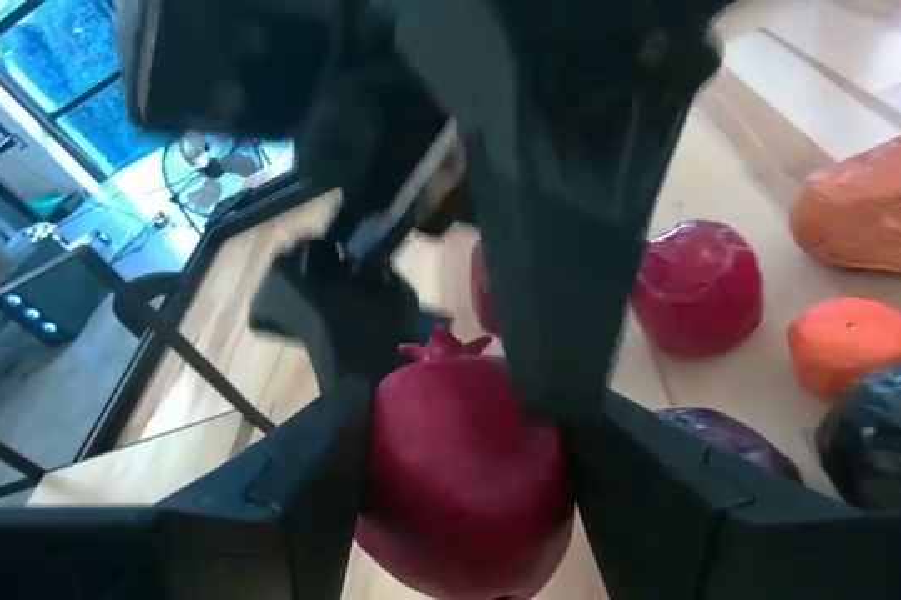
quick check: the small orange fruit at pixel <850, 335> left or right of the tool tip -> right
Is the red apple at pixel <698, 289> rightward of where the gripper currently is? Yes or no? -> yes
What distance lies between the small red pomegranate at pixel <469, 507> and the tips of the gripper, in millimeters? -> 28 mm
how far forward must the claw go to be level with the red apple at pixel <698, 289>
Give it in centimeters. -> 13.8 cm
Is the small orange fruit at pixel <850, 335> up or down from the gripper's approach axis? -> down
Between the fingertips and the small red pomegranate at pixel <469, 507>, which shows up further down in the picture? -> the small red pomegranate at pixel <469, 507>
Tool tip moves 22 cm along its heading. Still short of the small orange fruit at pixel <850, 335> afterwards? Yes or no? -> no
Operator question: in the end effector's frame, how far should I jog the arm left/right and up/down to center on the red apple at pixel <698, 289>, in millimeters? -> right 115 mm and down 21 mm
